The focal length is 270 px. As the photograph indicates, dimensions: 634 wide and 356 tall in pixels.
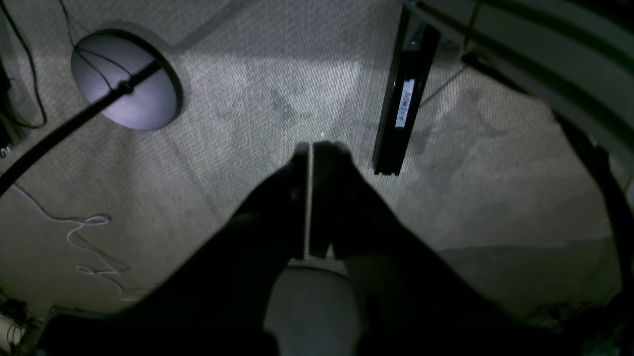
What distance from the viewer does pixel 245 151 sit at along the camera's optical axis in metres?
0.666

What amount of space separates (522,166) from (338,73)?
1.613 feet

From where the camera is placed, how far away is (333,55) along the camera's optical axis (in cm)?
52.7

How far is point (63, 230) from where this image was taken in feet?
2.876

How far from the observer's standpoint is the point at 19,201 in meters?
0.804

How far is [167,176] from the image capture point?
72.4cm

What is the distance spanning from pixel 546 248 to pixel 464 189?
37.3 cm

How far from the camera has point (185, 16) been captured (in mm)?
500

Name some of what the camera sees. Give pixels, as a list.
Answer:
- black labelled bar [401,109]

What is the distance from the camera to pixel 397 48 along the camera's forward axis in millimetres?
507

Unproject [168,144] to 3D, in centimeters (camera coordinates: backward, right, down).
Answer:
(-66.2, -38.0, -9.1)

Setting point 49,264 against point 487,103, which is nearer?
point 487,103

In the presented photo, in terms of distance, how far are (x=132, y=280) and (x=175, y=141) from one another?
718mm

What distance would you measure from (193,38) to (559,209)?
96.8 centimetres

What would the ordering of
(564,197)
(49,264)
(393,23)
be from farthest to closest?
1. (49,264)
2. (564,197)
3. (393,23)

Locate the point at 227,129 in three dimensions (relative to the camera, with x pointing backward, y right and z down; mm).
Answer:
(-633, -224, -121)

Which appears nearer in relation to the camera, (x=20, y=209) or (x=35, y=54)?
(x=35, y=54)

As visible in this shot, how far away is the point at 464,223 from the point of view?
2.485ft
